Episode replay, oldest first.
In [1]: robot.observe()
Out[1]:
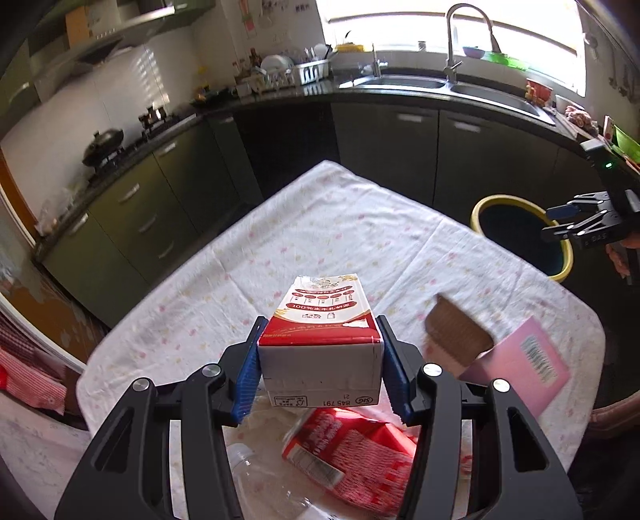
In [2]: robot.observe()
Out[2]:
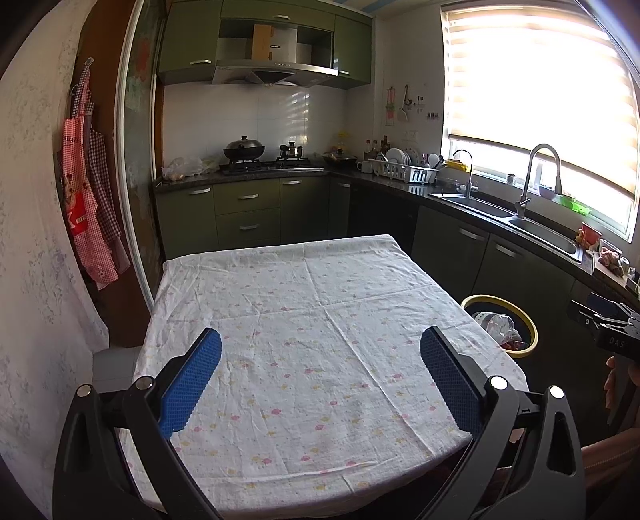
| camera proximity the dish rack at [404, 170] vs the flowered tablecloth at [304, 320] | the flowered tablecloth |
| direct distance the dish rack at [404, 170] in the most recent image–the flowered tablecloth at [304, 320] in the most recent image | 135cm |
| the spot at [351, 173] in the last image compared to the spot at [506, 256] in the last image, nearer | the spot at [506, 256] in the last image |
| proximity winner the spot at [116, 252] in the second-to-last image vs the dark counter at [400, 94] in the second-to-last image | the dark counter at [400, 94] in the second-to-last image |
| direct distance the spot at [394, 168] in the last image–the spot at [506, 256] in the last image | 100cm |
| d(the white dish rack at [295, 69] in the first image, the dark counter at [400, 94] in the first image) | 64cm |
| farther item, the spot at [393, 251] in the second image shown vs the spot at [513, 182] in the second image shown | the spot at [513, 182] in the second image shown |
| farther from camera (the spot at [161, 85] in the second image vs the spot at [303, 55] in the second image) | the spot at [303, 55] in the second image |
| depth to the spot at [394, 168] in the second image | 149cm |
